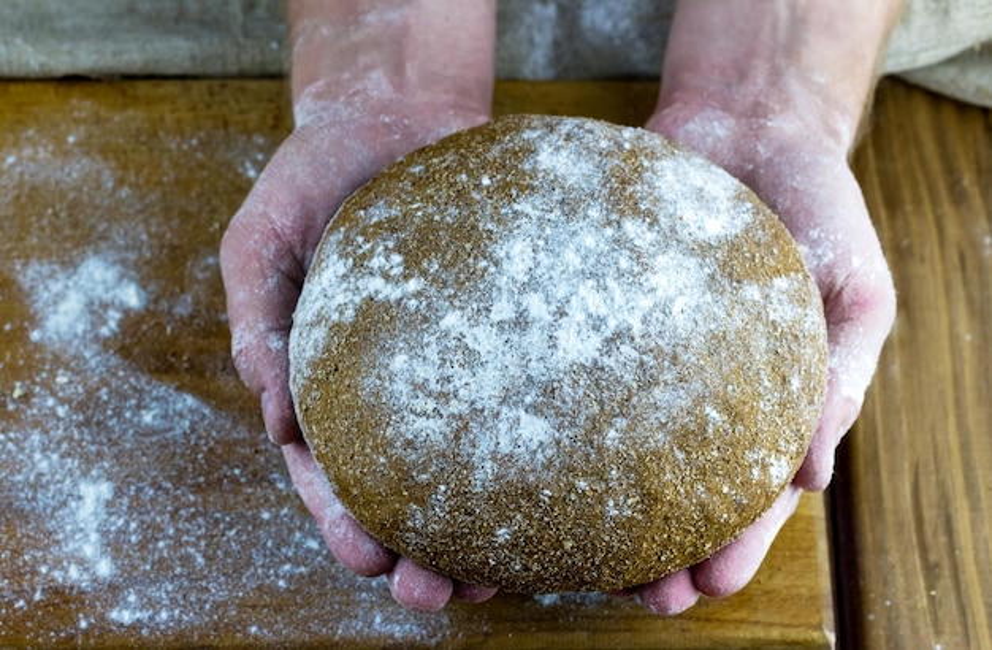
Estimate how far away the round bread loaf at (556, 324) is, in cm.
81.8
